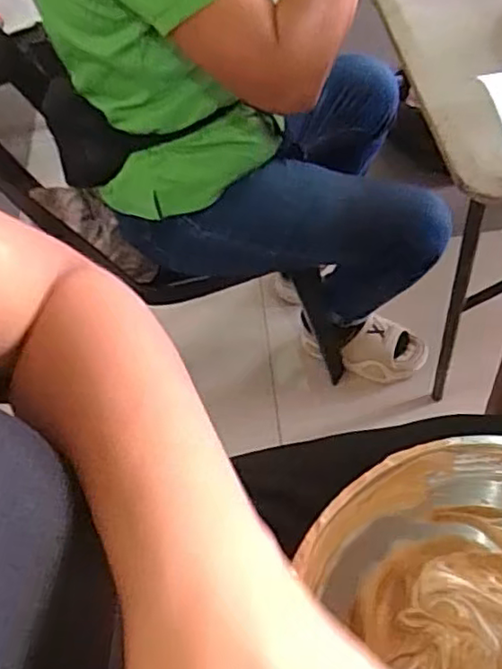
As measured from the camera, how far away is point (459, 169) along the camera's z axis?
23.25 inches

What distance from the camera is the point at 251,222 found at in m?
0.866

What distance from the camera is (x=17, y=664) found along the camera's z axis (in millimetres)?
184

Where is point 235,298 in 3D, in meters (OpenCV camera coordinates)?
(-0.024, -0.079, 1.438)

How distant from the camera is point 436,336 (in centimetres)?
123.3

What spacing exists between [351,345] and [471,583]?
2.969 feet

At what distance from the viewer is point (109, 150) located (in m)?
0.894

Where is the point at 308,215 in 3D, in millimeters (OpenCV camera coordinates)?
(85, -164, 867)

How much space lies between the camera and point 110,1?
2.301 feet

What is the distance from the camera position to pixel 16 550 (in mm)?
198

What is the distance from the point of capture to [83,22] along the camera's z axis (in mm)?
736

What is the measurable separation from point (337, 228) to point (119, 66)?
32.6 cm

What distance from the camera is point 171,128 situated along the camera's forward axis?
32.73 inches

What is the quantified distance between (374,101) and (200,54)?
0.555 meters

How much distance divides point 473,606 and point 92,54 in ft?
2.308

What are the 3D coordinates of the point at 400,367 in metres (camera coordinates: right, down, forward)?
(0.309, 0.069, 1.229)

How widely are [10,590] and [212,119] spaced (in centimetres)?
74.4

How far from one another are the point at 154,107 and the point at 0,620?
2.354 ft
